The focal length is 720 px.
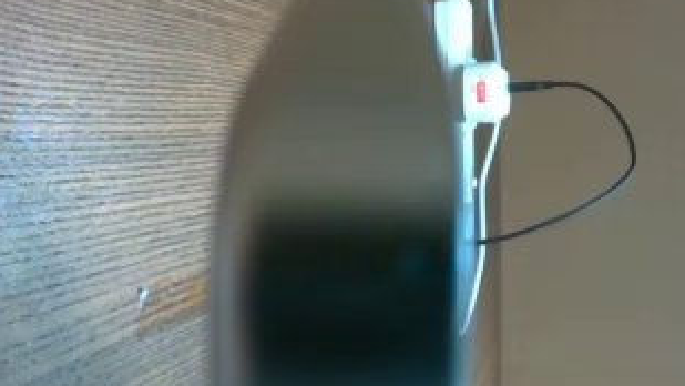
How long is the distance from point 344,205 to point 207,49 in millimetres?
226

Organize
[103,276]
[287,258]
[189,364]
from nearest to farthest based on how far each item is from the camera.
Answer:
[287,258], [103,276], [189,364]

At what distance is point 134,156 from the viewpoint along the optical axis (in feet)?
0.724

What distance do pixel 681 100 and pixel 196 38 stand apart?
786mm

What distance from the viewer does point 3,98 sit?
173 mm

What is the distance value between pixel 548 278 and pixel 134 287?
0.805 m

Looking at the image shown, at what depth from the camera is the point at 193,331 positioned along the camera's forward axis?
0.249m

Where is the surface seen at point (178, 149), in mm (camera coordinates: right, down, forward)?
(-55, -14, 243)

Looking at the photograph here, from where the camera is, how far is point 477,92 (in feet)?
1.920

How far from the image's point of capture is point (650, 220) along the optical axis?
898 mm

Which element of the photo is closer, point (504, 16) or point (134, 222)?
point (134, 222)

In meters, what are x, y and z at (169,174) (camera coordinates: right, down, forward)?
(-0.057, -0.006, 0.239)

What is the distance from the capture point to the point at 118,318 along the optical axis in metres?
0.211

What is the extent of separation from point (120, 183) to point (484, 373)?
756 mm

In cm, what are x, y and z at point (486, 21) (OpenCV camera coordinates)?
(17.3, -20.5, 87.8)

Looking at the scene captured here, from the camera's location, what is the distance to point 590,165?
3.029ft

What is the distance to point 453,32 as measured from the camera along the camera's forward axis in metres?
0.602

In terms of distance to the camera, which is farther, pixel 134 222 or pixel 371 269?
pixel 134 222

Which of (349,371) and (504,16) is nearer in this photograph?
(349,371)

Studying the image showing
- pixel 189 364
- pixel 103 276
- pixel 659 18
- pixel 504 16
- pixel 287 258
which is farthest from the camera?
pixel 504 16

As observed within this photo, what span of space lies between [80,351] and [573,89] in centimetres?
84.2

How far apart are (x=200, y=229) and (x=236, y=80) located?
0.062 m

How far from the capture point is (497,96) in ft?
1.931
